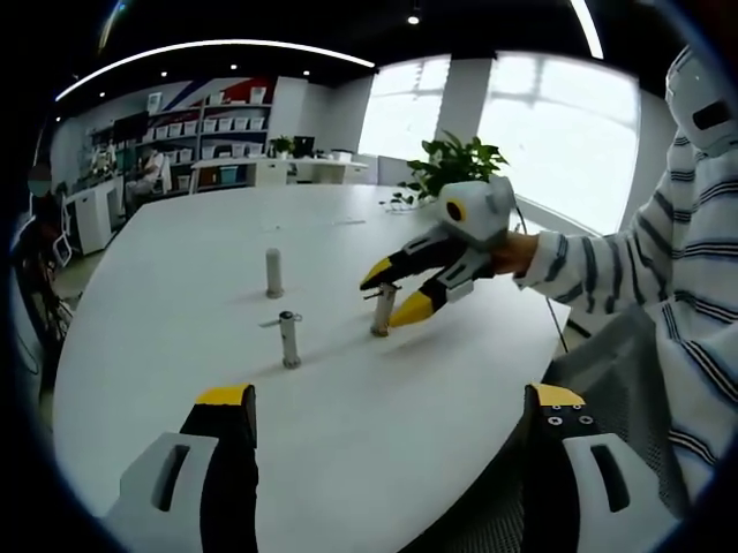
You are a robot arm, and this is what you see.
hey which is further back, the spot at pixel <447, 290> or the spot at pixel <374, 118>
[A] the spot at pixel <374, 118>
[B] the spot at pixel <447, 290>
Answer: A
Can you tell how far the spot at pixel <471, 400> is from the camera?
[A] 0.45 metres
[B] 0.22 metres
Answer: B
ok so the spot at pixel <579, 290> and the spot at pixel <549, 186>, which one is further away from the camera in this shot
[A] the spot at pixel <549, 186>
[B] the spot at pixel <579, 290>
Answer: A
What's the range from the camera to the spot at pixel <386, 137>?
[A] 1.78 metres
[B] 12.71 metres
[C] 6.60 metres
[D] 3.42 metres
Answer: D
